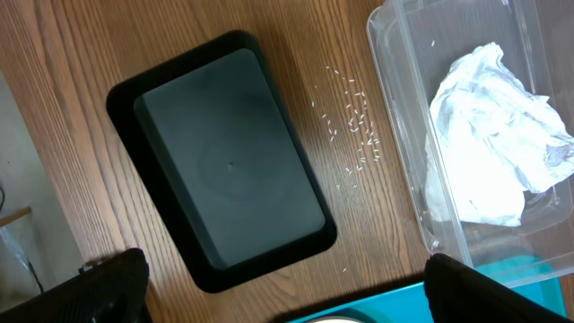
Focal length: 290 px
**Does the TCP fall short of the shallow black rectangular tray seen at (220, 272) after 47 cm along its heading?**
No

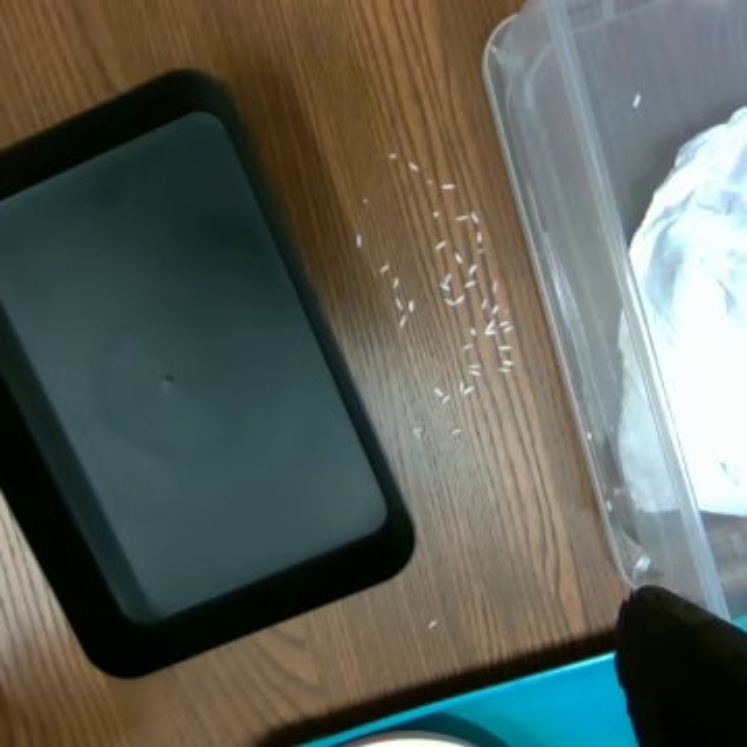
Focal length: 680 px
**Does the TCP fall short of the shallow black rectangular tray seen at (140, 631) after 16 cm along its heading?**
Yes

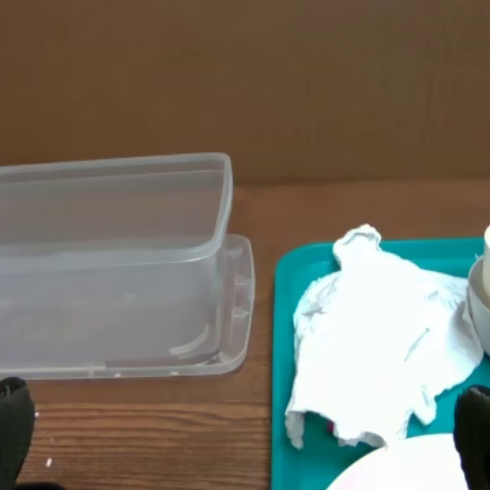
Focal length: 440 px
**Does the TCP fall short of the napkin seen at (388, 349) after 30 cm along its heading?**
No

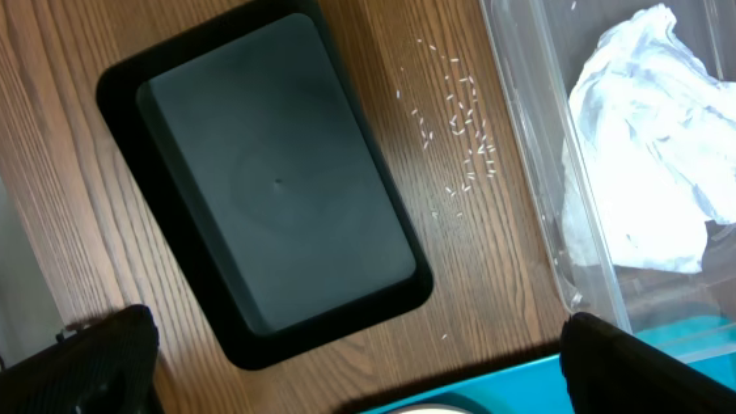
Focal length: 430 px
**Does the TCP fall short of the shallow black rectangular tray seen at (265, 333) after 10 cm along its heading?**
Yes

